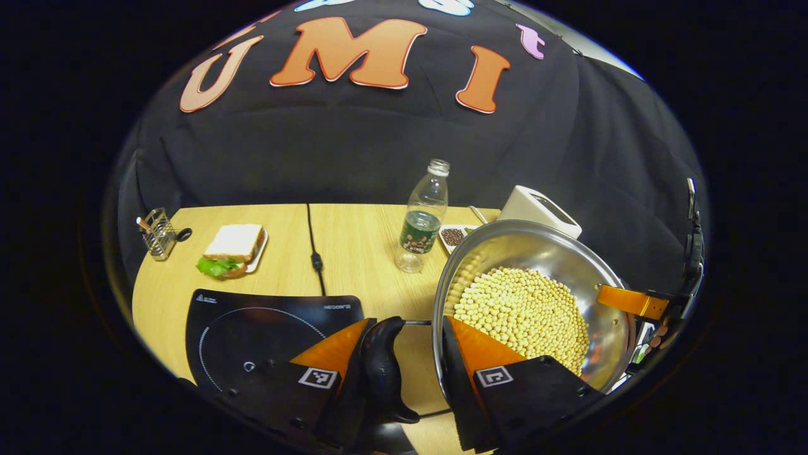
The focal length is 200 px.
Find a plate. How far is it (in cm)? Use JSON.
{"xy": [254, 263], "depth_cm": 28.2}
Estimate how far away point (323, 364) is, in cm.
7.0
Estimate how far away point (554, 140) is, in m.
0.633
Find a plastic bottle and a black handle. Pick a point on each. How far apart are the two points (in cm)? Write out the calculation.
Plastic bottle: at (427, 204), depth ≈ 28.1 cm
Black handle: at (380, 364), depth ≈ 8.2 cm
Gap in the image plane ≈ 12.8 cm
Depth gap = 28.1 - 8.2 = 19.9 cm
Total distance = √(gap in the image plane² + depth gap²) = √(12.8² + 19.9²) = 23.7 cm
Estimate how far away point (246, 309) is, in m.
0.175
